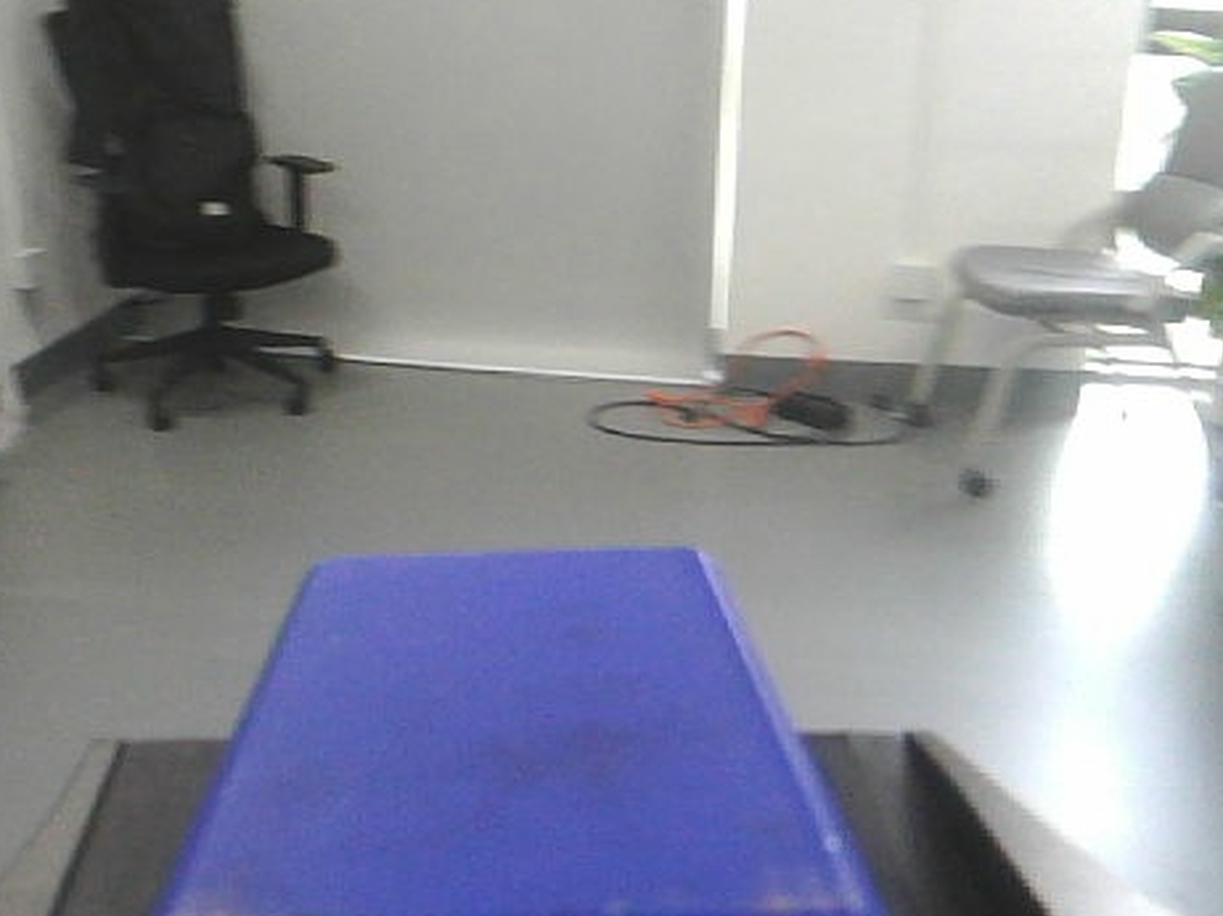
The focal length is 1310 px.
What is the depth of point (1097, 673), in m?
2.04
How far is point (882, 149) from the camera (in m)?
2.94
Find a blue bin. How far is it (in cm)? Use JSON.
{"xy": [522, 880], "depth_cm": 7.5}
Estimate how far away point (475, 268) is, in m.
3.28
